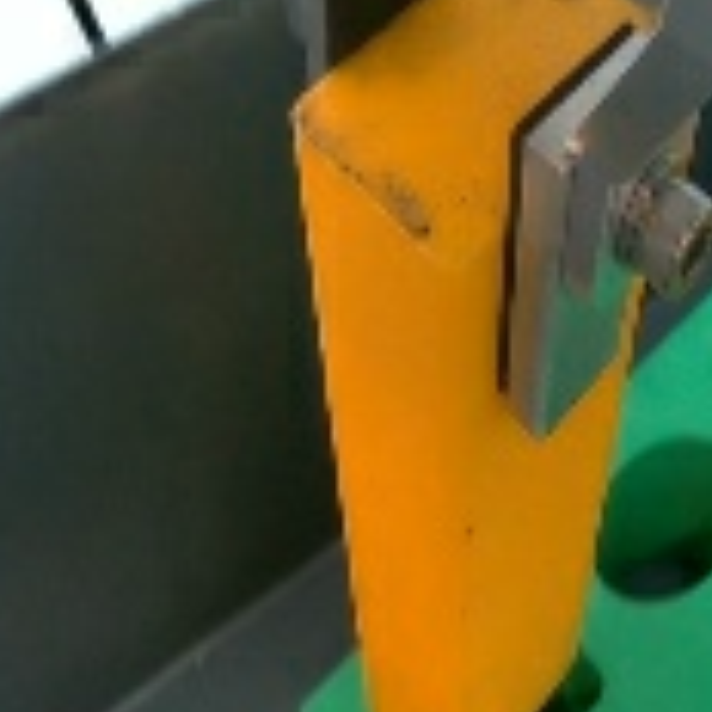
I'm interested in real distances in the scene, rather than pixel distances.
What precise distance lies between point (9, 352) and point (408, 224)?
18.5 cm

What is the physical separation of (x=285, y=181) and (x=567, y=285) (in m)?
0.188

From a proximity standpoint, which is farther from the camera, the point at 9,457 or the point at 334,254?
the point at 9,457

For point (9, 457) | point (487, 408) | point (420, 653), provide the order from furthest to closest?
point (9, 457)
point (420, 653)
point (487, 408)

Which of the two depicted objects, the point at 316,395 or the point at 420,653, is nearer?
the point at 420,653

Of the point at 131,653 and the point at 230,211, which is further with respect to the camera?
the point at 131,653

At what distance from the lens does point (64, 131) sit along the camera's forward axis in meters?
0.271

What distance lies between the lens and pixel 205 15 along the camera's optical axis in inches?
11.13

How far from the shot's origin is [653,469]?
0.305m

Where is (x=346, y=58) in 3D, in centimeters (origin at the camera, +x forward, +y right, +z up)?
(14.3, -0.1, 3.2)

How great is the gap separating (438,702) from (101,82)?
0.156 metres

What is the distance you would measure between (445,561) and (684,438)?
0.152m

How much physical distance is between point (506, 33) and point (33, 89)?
164 millimetres

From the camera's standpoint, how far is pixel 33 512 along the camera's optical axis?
29.6cm

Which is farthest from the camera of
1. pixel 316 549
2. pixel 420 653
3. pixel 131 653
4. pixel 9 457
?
pixel 316 549

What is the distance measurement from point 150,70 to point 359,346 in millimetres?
147

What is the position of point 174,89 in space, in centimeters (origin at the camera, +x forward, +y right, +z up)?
(28.2, -5.1, 5.7)

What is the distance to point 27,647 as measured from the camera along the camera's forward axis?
1.008 feet

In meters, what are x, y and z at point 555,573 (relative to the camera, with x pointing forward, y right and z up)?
(0.211, 0.045, -0.037)

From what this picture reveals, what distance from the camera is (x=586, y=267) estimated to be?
0.122 meters

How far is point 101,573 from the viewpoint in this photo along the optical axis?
12.31 inches

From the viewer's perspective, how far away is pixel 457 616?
0.606ft

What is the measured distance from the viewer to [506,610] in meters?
0.200
